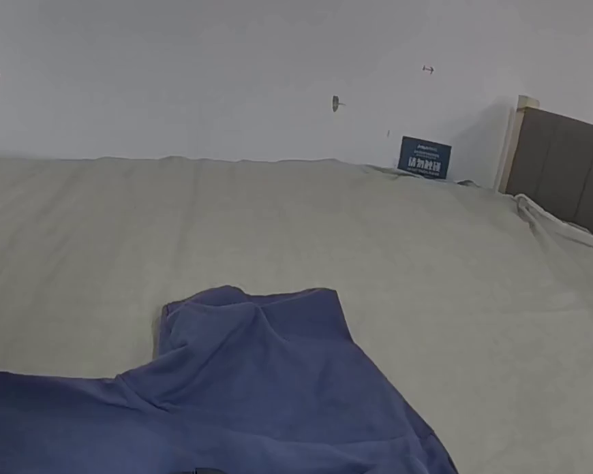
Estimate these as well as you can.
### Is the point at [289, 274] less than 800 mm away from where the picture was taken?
Yes

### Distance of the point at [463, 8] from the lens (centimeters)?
102.2 cm.

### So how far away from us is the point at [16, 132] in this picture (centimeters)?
89.9 cm, roughly.

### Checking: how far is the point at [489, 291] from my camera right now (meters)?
Roughly 0.479 m from the viewpoint.

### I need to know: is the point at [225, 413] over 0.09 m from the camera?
Yes

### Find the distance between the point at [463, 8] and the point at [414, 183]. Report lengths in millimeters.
Close to 612 mm.

